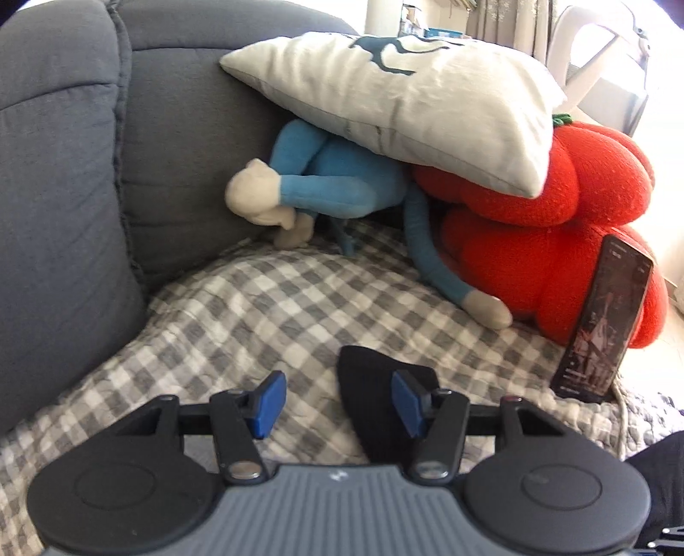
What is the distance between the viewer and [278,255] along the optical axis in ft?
1.104

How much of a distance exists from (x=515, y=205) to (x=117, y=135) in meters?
0.408

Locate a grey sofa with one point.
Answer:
(64, 171)

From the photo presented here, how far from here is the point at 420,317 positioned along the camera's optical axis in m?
0.304

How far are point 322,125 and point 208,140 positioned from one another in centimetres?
12.9

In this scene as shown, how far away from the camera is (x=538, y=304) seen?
0.963ft

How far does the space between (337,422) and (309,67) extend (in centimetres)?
34.2

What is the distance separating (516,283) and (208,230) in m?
0.346

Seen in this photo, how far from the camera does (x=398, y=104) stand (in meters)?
0.244

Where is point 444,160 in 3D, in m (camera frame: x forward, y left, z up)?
(0.248, -0.093, 0.122)

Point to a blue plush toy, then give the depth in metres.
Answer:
(334, 184), 0.299 metres

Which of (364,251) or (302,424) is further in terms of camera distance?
(364,251)

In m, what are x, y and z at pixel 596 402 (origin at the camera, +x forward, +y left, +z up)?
(0.238, -0.268, -0.105)

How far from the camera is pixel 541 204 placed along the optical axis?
253 mm

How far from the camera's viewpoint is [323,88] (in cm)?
27.3

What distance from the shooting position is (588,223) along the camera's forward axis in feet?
0.865

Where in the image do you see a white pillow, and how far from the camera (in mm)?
(406,103), 240 mm

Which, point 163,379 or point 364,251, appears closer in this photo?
point 163,379

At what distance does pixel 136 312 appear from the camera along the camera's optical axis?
29.3cm

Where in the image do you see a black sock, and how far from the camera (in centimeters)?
(376, 406), 22.2 centimeters
